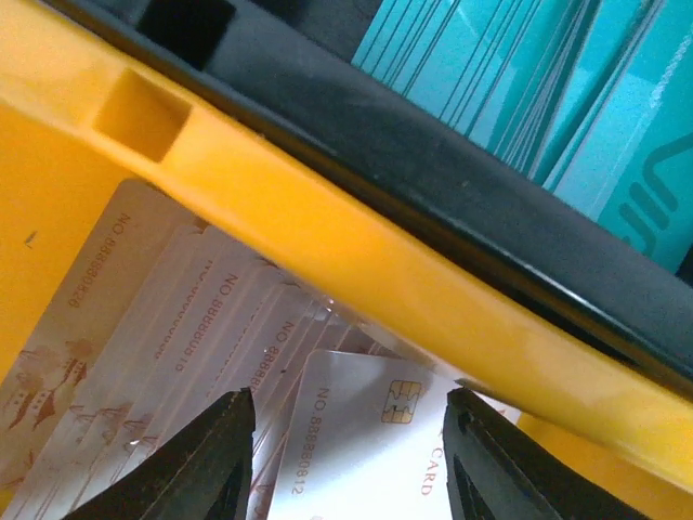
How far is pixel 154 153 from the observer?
43 mm

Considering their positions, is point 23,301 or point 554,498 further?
point 23,301

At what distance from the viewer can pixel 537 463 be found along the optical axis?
59mm

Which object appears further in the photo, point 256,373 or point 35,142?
point 256,373

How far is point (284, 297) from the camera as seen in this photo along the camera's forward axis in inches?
4.05

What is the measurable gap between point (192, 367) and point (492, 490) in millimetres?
71

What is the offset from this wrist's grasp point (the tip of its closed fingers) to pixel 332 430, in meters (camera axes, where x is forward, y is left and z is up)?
(0.006, 0.004, -0.006)

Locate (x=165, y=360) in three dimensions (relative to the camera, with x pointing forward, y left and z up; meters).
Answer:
(0.101, 0.043, -0.023)

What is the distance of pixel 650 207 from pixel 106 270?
14.0 cm

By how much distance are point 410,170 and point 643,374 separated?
40 millimetres

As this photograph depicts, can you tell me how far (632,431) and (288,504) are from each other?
0.078 m

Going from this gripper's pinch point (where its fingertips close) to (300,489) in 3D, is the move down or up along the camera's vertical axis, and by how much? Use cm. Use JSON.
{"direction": "down", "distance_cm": 2.0}

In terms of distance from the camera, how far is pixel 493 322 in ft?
0.156

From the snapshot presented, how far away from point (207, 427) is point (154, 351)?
3.7 cm

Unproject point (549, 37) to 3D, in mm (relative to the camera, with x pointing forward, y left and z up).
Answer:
(104, -51, 56)

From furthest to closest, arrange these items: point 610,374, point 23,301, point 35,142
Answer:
1. point 23,301
2. point 35,142
3. point 610,374

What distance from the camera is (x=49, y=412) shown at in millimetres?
101

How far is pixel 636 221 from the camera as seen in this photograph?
111 mm

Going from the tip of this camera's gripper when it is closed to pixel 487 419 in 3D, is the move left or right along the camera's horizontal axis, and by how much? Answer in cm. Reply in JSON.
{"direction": "right", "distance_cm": 2.4}

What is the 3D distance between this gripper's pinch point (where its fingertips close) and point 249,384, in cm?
2.6

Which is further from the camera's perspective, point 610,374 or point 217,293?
point 217,293

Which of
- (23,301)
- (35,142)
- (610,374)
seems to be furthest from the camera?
(23,301)

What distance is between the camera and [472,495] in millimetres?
80

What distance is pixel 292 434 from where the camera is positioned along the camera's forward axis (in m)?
0.100

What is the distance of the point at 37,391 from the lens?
0.101m

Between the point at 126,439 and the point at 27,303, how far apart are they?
39 mm

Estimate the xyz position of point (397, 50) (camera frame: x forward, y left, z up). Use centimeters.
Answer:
(10.3, -1.3, 5.2)
